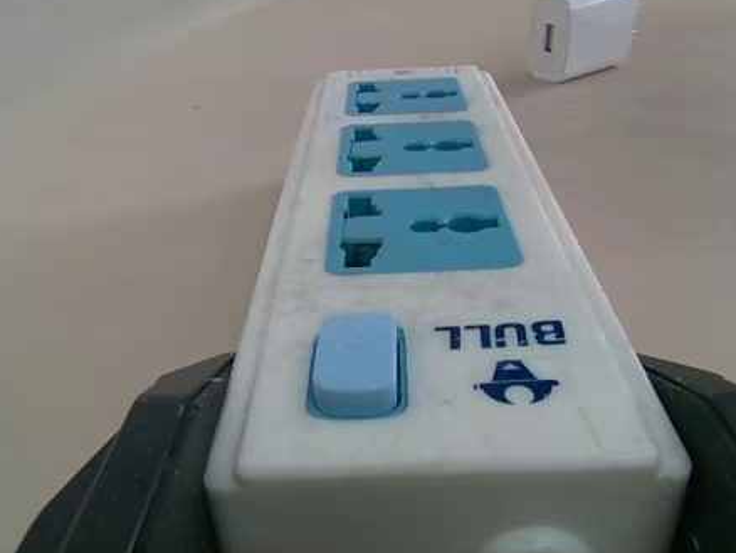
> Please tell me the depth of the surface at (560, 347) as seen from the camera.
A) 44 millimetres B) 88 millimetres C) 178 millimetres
B)
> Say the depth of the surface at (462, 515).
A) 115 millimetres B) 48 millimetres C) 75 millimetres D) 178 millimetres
C)
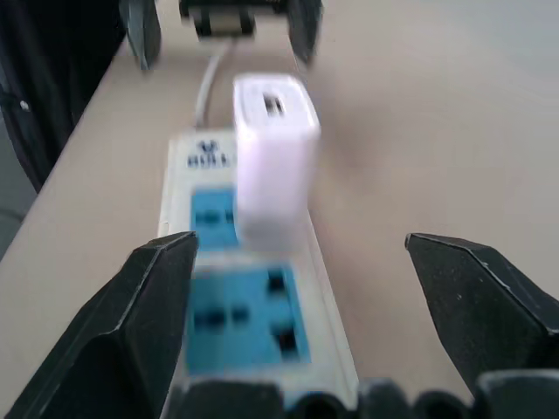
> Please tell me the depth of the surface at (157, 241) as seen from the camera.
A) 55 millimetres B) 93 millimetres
B)
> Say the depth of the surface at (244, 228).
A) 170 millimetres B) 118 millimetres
B)
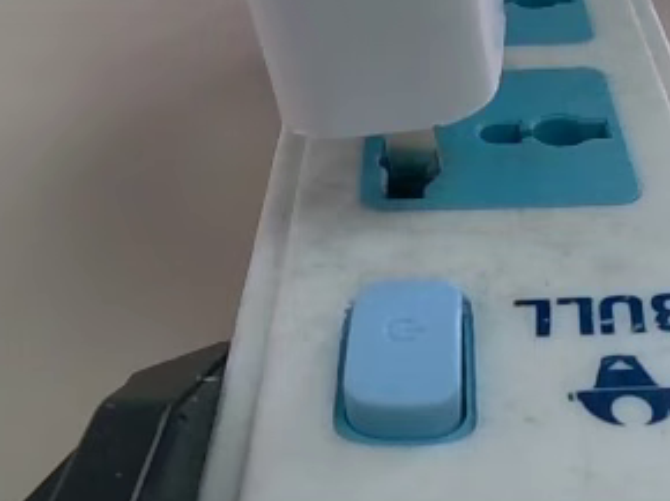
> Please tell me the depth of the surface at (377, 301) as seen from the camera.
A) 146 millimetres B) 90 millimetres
B)
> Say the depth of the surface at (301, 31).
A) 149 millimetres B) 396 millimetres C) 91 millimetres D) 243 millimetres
C)
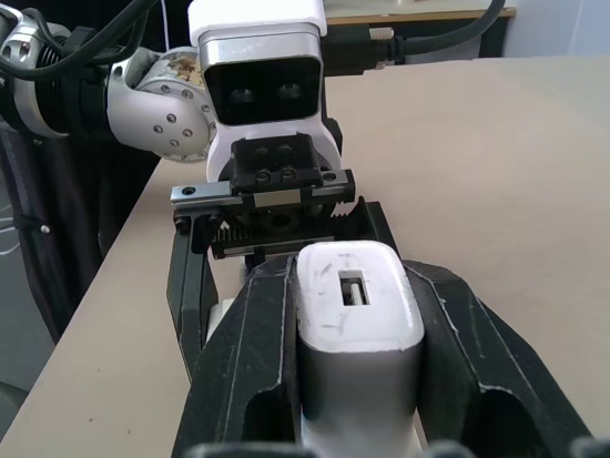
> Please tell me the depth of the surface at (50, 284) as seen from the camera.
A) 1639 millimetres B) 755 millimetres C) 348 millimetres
B)
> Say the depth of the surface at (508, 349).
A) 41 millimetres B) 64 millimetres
B)
